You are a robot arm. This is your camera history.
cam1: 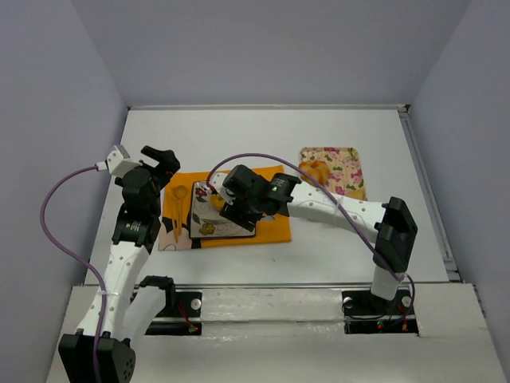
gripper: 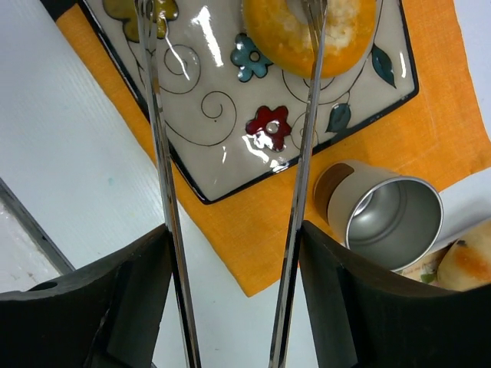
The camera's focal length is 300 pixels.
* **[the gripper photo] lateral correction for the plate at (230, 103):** left 0.7cm
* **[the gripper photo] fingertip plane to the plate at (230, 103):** 12.3cm
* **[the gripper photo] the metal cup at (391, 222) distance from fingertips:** 17.6cm
